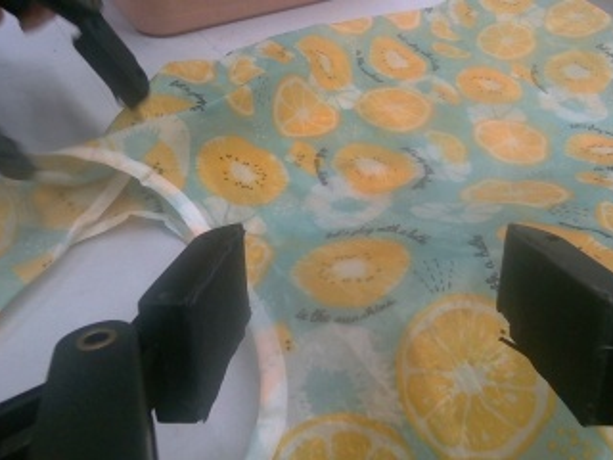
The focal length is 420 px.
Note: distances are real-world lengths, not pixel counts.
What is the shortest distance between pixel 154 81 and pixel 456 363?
0.684 ft

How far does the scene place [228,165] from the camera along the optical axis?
0.23 meters

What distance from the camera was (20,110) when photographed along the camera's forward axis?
279mm

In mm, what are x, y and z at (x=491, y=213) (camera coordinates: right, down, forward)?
(79, -7, 173)

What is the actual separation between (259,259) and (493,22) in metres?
0.31

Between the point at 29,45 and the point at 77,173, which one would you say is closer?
the point at 77,173

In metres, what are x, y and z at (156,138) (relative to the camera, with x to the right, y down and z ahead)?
(-0.073, -0.045, 0.209)

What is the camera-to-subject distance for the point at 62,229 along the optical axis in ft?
0.66

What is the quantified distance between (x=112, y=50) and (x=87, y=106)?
0.09 m

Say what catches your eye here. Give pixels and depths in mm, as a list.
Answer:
- printed cloth [353, 259]: 168 mm

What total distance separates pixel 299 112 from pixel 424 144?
0.265 ft

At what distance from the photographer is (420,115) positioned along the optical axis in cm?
27.0

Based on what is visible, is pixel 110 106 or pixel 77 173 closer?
pixel 77 173

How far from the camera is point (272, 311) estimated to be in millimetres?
151

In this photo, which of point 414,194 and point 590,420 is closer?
point 590,420

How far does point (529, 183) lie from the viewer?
0.701 ft

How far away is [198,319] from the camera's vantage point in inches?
2.88

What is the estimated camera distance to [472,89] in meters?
0.29
